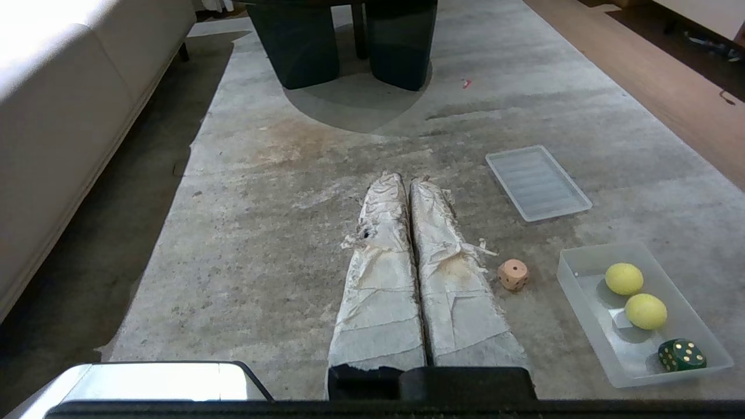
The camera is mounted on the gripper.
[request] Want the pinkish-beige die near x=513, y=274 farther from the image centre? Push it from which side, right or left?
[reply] left
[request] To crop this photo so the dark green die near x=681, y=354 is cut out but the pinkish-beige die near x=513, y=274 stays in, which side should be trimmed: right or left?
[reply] right
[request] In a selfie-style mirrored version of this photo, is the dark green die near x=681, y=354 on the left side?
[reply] yes
